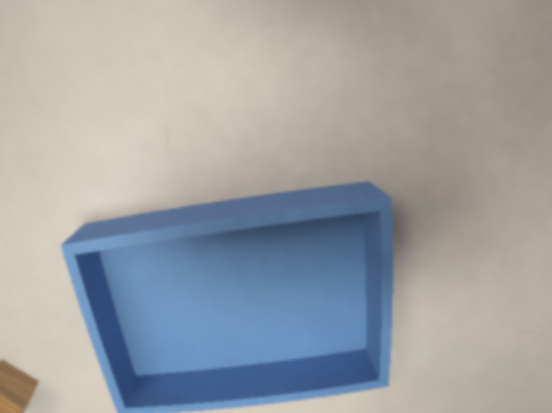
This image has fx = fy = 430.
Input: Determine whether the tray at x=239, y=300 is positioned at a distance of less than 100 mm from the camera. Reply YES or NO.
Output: NO
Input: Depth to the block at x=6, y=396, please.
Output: approx. 212 mm
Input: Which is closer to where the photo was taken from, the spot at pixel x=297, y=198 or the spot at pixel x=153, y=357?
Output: the spot at pixel x=297, y=198
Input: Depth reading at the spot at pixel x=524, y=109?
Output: approx. 223 mm
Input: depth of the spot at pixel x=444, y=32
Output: approx. 209 mm
